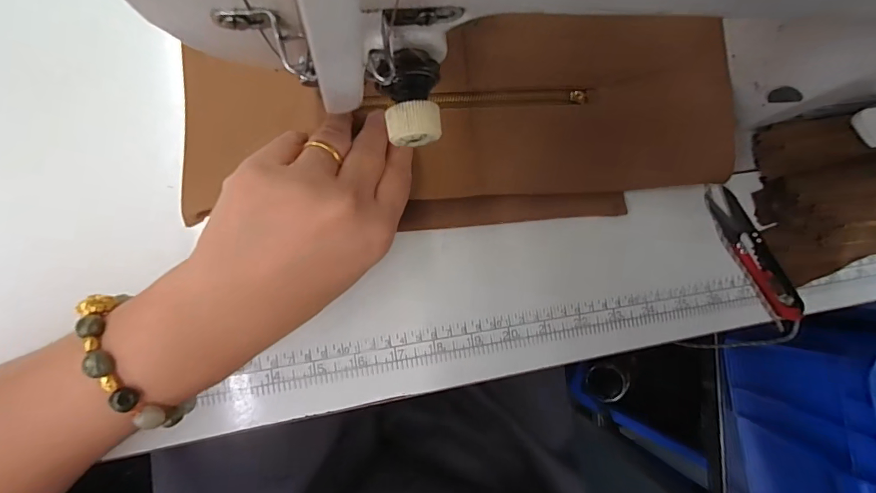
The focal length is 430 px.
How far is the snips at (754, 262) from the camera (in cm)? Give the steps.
Edges: (706, 185), (796, 321)
Actual size ~ 11.7 cm
Size in the image = sqrt((796 - 706)**2 + (321 - 185)**2) = 163 px
Distance from the camera = focal length * actual size / size in the image = 430 * 11.7 / 163 = 30.9 cm
